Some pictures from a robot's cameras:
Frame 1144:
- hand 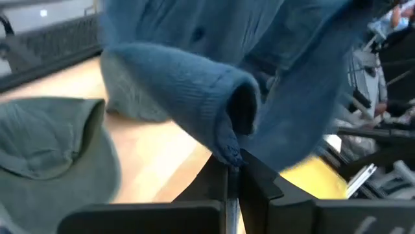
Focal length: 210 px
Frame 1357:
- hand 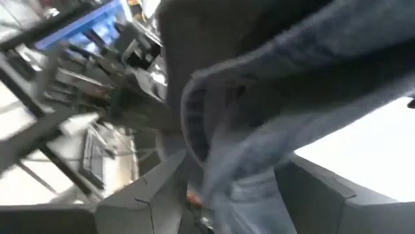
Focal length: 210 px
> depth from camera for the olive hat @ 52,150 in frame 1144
Looks like 13.0 inches.
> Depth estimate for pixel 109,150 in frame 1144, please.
Looks like 13.9 inches.
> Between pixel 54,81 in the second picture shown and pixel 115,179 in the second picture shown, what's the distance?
My estimate is 45.2 inches.
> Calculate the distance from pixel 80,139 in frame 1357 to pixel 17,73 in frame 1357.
Around 17.3 inches, point to point.
